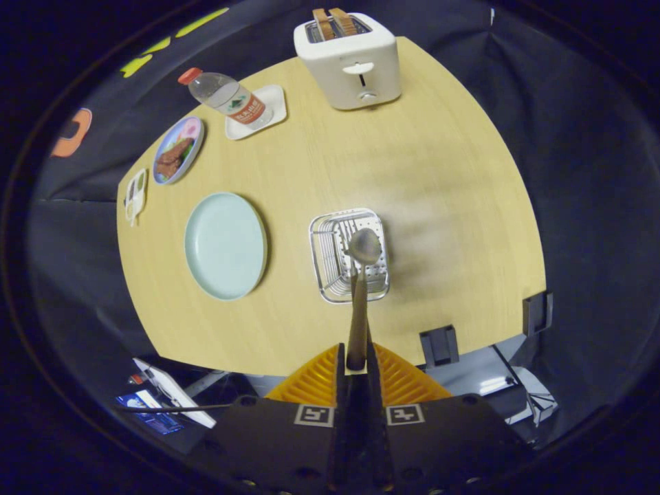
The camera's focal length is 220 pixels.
> Between the point at (464, 120) and the point at (194, 335), how much farther out is the latter (centimetres)?
That's about 18.5 centimeters.
> Between the table @ (446, 206) and the point at (211, 353), how much farther out is the latter (centimetres)?
That's about 15.4 centimeters.
> Range to the point at (463, 102) (centimetres)?
It's 24.5 centimeters away.
> What is the true 3D distance from the table @ (446, 206) to the point at (392, 117) (centimetres)?
The distance is about 18.7 centimeters.
